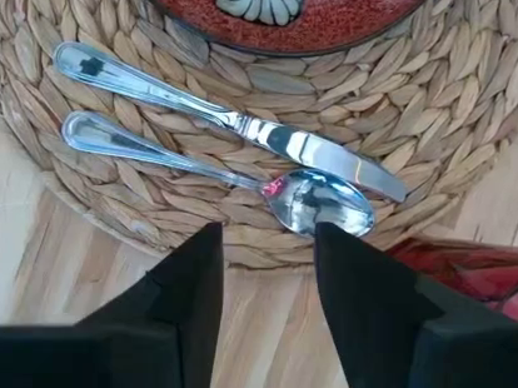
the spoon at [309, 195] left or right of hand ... right
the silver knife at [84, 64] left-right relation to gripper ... left
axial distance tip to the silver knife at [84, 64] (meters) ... 0.14
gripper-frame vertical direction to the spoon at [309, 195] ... down
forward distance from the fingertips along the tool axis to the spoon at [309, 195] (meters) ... 0.10
